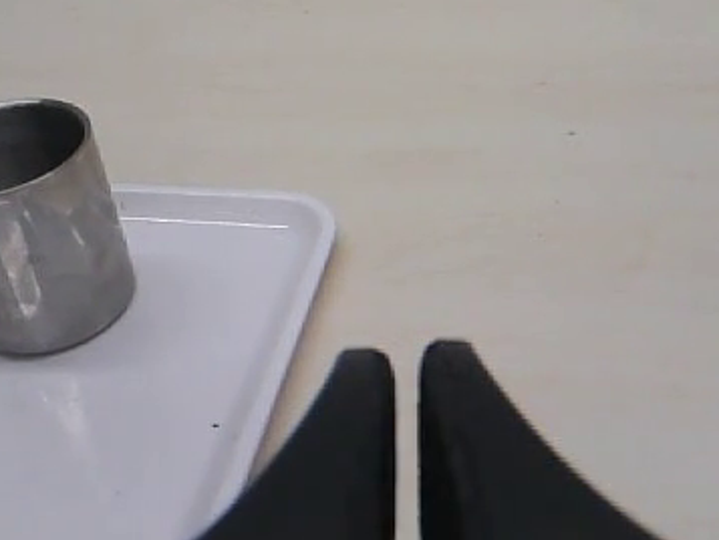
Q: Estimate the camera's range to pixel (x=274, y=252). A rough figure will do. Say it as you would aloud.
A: Four hundred sixty millimetres
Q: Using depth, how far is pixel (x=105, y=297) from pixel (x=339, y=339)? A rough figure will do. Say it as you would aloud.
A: Ninety-nine millimetres
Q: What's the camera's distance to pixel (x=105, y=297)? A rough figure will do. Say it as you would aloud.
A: Four hundred eighteen millimetres
